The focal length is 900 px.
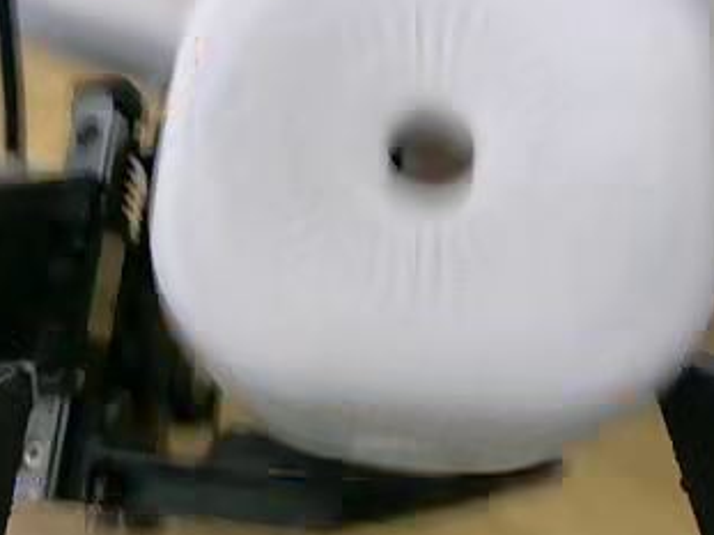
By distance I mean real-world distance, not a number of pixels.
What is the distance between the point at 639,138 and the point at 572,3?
0.58 inches

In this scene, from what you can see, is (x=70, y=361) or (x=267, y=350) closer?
(x=267, y=350)

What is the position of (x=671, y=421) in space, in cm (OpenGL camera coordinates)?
(3.4, -1.7, -10.2)

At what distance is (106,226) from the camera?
150 mm

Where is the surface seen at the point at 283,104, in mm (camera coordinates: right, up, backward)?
(-7, 15, -85)

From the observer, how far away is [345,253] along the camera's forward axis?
83mm

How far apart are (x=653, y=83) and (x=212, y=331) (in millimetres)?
46

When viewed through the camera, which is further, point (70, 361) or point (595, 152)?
point (70, 361)

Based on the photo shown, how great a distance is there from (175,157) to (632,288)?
0.043m

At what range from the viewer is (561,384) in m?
0.080

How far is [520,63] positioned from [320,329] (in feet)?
0.104

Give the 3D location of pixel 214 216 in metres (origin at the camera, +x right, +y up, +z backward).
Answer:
(-0.013, 0.005, -0.083)

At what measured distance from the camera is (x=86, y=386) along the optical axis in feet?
0.470

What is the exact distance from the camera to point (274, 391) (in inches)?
3.23

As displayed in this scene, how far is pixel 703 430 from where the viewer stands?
0.312 feet

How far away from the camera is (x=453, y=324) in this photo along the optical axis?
0.265ft

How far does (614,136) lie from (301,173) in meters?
0.029

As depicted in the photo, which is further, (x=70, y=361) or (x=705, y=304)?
(x=70, y=361)

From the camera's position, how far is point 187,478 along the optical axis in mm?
141

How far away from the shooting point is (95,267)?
5.77 inches

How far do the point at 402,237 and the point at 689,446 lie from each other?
41 millimetres
